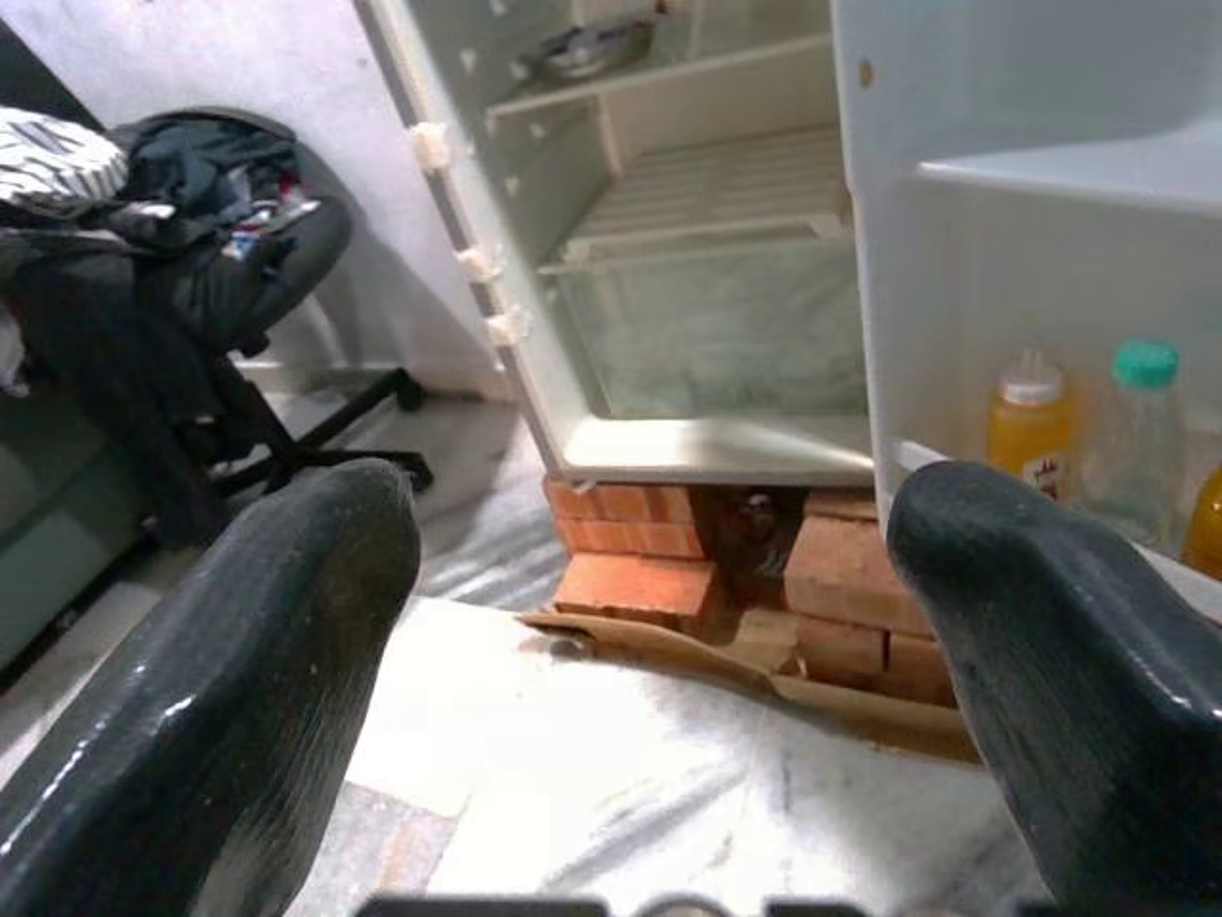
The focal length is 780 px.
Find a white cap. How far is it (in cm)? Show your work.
Location: (1033, 383)
Edge pixels: (1010, 366), (1053, 401)
Size in the image = √((1053 − 1010)² + (401 − 366)²) = 55 px
Actual size ≈ 3.3 cm
Distance from the camera = focal length × actual size ÷ size in the image = 780 × 3.3 ÷ 55 = 46.8 cm
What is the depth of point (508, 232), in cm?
78.8
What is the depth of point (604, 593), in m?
0.936
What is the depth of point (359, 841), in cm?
84.5
